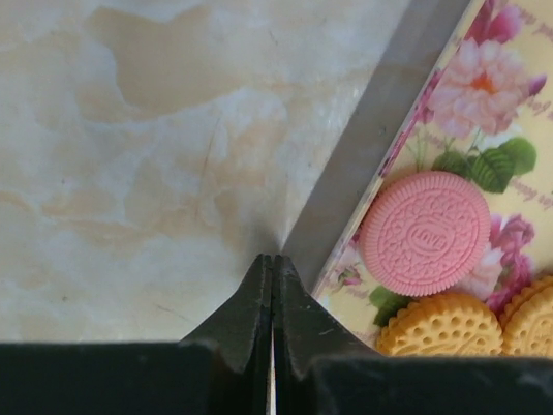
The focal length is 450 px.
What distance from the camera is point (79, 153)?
0.416ft

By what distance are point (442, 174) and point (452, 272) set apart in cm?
3.6

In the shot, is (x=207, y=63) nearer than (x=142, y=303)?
Yes

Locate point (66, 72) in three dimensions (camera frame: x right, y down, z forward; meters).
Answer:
(-0.056, -0.036, 0.118)

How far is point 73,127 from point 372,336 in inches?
4.96

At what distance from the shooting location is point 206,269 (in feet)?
0.489

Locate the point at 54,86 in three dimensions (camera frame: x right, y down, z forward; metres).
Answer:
(-0.060, -0.033, 0.119)

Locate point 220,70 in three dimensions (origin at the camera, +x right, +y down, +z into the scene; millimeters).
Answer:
(-16, -38, 125)

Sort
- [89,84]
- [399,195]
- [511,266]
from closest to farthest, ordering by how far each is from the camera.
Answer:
[89,84] < [399,195] < [511,266]

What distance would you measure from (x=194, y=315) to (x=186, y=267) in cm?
1.9

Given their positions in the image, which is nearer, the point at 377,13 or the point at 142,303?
the point at 377,13

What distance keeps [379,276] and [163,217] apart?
7.4cm

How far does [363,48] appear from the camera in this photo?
13.0 cm

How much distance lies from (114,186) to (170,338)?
0.205ft

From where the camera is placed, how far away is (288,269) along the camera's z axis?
13.0 cm

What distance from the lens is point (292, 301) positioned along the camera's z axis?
0.103 meters

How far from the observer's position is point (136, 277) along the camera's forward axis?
0.479ft

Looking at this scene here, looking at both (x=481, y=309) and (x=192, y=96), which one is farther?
(x=481, y=309)

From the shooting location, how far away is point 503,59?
0.136m

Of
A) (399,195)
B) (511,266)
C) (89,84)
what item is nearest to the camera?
(89,84)

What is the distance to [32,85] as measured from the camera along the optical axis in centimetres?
11.8

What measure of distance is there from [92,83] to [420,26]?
0.095 metres

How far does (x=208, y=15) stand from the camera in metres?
0.119
